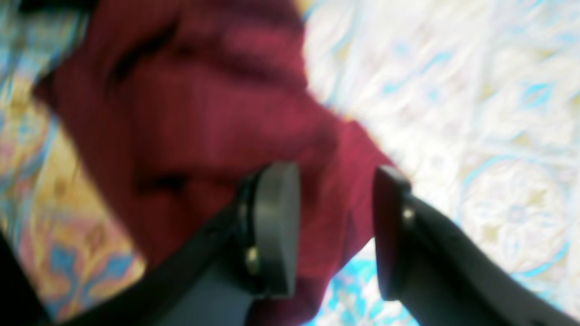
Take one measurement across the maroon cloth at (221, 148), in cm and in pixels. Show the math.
Real span ≈ 14.8 cm
Opposite edges: (118, 217), (307, 92)
Span in pixels = √((307 - 118)² + (217 - 92)²) = 227 px
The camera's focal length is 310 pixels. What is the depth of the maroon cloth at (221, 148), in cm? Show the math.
Depth = focal length · real span / span in pixels = 310 · 14.8 / 227 = 20.2 cm
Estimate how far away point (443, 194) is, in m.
0.22
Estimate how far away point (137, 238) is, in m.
0.20
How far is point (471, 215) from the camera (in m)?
0.22
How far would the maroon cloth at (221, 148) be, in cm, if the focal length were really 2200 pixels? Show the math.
Depth = focal length · real span / span in pixels = 2200 · 14.8 / 227 = 143.4 cm
